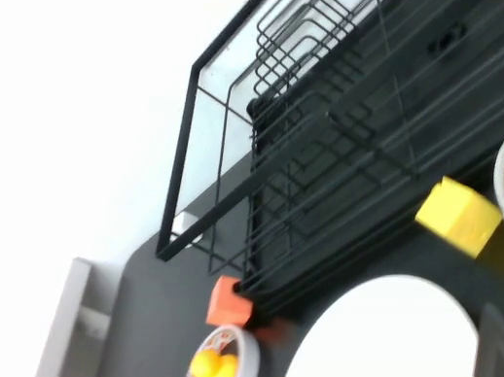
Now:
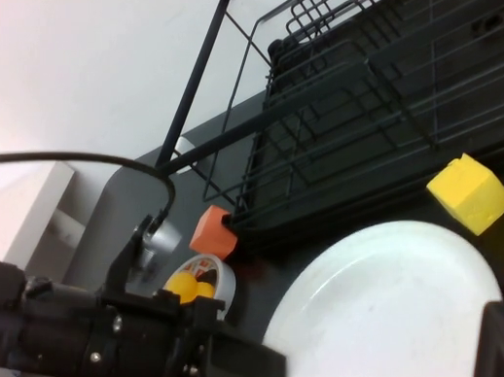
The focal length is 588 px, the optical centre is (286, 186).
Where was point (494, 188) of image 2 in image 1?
[480, 206]
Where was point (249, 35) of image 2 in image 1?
[225, 102]
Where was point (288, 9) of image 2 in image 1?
[253, 71]
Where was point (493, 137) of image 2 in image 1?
[469, 154]
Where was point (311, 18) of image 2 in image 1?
[278, 75]
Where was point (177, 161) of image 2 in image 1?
[176, 243]
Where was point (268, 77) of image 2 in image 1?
[251, 136]
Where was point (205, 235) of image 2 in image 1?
[220, 307]
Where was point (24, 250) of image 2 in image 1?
[57, 355]
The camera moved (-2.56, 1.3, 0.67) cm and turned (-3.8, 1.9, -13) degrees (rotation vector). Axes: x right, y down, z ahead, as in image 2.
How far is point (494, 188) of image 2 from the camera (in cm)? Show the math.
Same point in image 1: (480, 206)
Lens distortion: small
Corrected for the turn = (480, 206) rotated by (3.8, -1.9, 13) degrees = (453, 208)
Shift in x = 453 - 494 = -41 px
Pixels from centre = 453 - 286 = 167 px
Depth = (focal length * move right - pixels from centre * move ahead) / shift = (588 * (-2.56) - 167 * 0.67) / (-41) = (-1505.28 - 111.89) / (-41) = -1617.17 / (-41) = 39.4 cm
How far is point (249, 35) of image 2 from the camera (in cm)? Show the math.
Same point in image 1: (225, 102)
Lens distortion: small
Corrected for the turn = (225, 102) rotated by (3.8, -1.9, 13) degrees = (230, 48)
Shift in x = 230 - 249 = -19 px
Pixels from centre = 230 - 286 = -56 px
Depth = (focal length * move right - pixels from centre * move ahead) / shift = (588 * (-2.56) - (-56) * 0.67) / (-19) = (-1505.28 - (-37.52)) / (-19) = -1467.76 / (-19) = 77.3 cm
